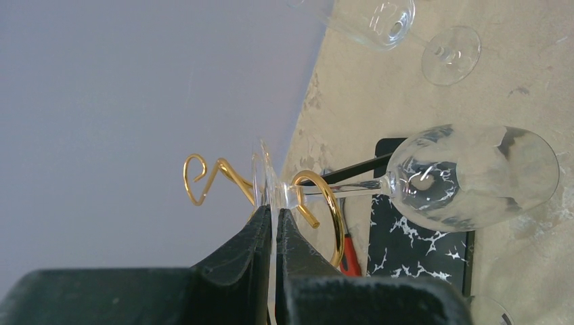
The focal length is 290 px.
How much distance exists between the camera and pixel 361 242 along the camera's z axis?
0.48 meters

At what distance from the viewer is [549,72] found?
29.2 cm

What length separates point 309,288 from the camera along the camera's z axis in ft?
0.11

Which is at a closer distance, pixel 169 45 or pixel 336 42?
pixel 169 45

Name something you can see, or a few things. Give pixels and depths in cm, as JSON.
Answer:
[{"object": "black white-veined board", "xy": [413, 251], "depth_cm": 38.2}]

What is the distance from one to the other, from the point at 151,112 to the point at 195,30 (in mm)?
152

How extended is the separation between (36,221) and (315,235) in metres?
0.48

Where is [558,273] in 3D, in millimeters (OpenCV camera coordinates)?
(260, 105, 281)

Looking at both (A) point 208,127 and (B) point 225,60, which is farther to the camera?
(A) point 208,127

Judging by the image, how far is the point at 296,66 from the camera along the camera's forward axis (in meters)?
0.59

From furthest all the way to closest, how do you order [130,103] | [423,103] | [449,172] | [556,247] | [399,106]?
[130,103] → [399,106] → [423,103] → [556,247] → [449,172]

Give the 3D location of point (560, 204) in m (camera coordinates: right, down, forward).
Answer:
(0.264, 0.039, 0.281)

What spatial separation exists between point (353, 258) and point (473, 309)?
0.593ft

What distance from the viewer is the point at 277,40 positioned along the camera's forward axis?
54.2 cm

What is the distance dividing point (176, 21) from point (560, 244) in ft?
1.82

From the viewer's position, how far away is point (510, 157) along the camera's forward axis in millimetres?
174

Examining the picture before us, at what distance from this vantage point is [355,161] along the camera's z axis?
1.633 ft

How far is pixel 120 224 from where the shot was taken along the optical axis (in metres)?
0.55
